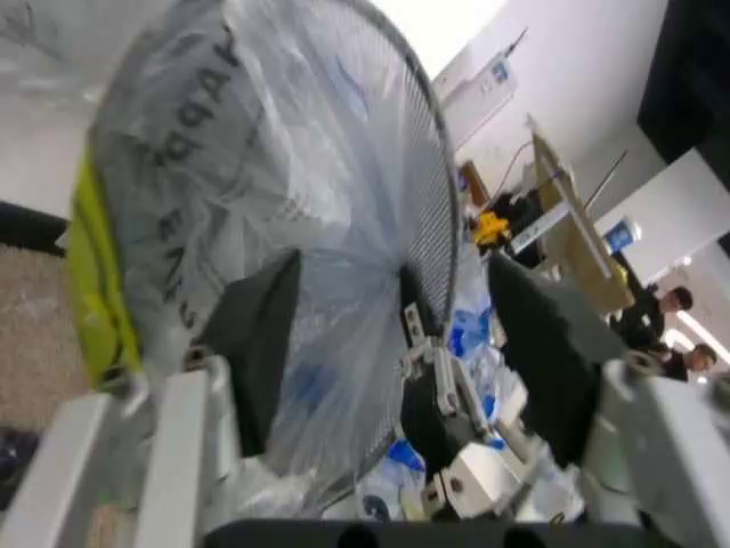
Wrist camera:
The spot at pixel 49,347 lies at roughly 42.8 cm from the camera.
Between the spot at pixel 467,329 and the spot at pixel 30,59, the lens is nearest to the spot at pixel 30,59.
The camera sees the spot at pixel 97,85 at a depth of 34.2 cm.
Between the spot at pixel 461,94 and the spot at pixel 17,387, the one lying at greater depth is the spot at pixel 461,94.
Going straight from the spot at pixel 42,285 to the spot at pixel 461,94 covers 330.8 cm.
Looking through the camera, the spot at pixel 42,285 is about 44.7 cm away.
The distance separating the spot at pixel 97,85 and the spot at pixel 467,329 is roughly 83.1 cm.
